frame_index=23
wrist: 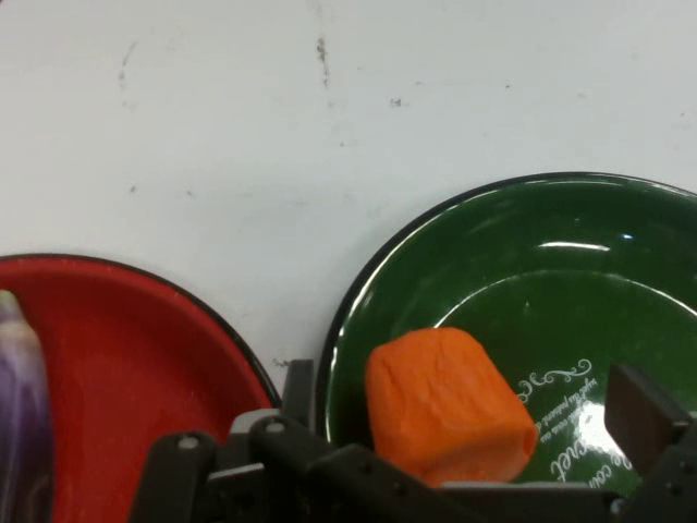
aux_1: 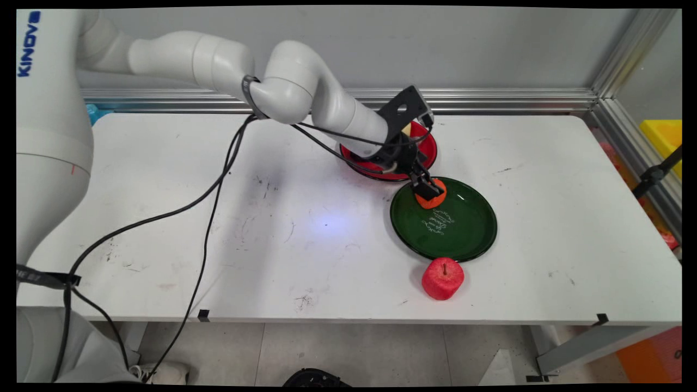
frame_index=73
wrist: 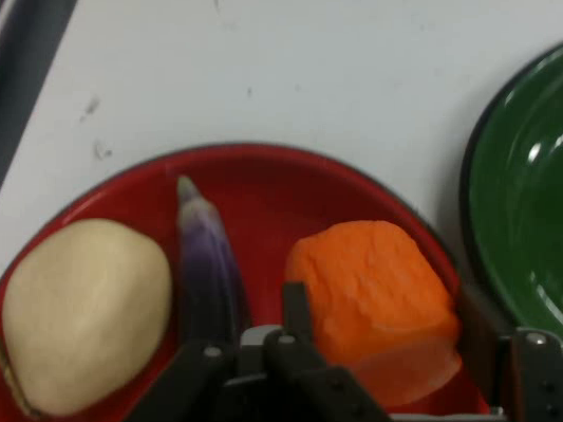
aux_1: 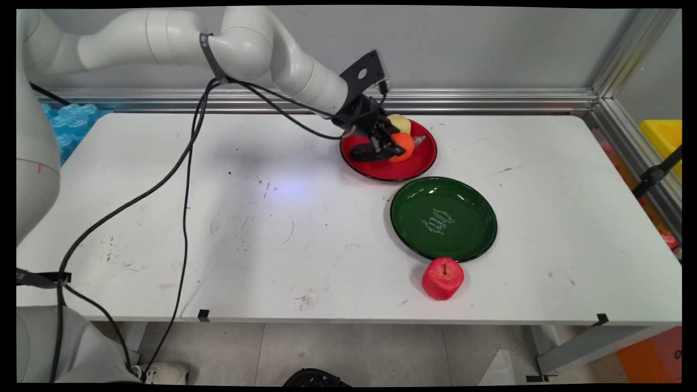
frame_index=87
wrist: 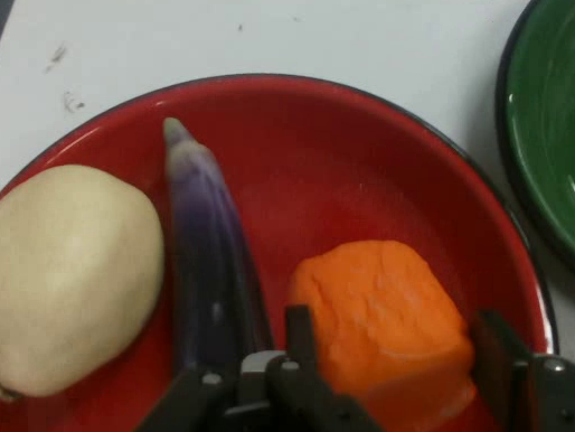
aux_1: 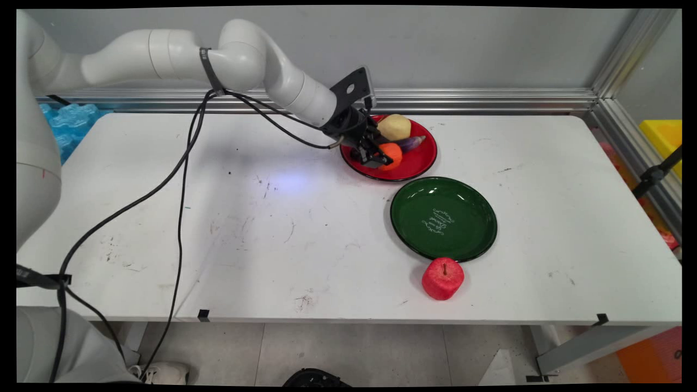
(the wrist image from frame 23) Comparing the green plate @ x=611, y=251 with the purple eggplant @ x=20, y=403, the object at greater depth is the green plate.
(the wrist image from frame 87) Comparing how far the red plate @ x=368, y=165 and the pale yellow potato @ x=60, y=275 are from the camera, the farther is the red plate.
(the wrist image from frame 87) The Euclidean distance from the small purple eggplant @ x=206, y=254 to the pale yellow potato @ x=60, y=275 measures 5.4 centimeters.
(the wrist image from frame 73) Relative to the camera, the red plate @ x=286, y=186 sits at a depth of 33.0 centimeters.
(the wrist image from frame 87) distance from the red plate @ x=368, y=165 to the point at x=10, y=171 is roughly 18.3 centimeters
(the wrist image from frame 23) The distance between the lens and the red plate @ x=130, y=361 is 28.7 centimeters.
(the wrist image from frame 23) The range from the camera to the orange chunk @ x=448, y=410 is 21.9 centimeters.
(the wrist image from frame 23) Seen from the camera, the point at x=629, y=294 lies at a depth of 29.4 centimeters.
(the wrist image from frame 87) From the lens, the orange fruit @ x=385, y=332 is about 17.8 centimeters away.
